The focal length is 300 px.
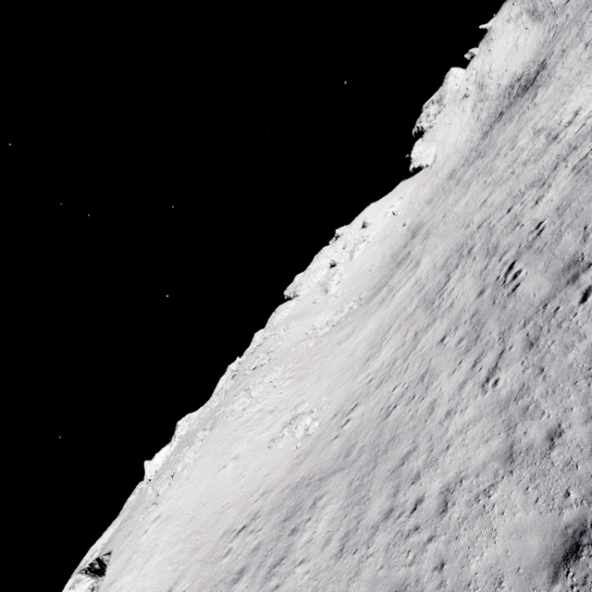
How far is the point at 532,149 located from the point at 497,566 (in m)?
36.1

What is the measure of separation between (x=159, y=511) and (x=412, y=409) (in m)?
25.5

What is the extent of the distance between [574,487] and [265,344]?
48.9 m

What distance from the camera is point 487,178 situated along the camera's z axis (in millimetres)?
34719

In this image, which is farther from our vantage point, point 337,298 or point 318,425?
point 337,298

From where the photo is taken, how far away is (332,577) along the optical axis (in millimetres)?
9125

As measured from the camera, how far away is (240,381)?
4159 centimetres

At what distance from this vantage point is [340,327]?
34500mm

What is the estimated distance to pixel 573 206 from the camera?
1367cm

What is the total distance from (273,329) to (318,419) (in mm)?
46574

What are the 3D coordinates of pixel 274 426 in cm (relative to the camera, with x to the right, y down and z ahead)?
(-177, 1067, 2412)

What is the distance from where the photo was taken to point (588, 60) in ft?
108

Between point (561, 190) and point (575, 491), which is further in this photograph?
point (561, 190)

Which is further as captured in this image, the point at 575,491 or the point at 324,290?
the point at 324,290

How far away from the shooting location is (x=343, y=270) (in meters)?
65.8

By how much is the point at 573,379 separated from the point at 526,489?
3082 millimetres

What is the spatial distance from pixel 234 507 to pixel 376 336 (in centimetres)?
1577

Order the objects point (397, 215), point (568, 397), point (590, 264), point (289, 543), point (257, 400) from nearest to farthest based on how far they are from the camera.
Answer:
point (568, 397), point (590, 264), point (289, 543), point (257, 400), point (397, 215)

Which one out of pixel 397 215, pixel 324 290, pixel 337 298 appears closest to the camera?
pixel 337 298

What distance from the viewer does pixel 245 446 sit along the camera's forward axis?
24.6 m

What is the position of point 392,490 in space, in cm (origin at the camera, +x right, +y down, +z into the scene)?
(327, 658, 1001)

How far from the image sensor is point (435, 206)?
168 feet

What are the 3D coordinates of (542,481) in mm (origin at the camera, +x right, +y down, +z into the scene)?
(5329, 4009, 6398)
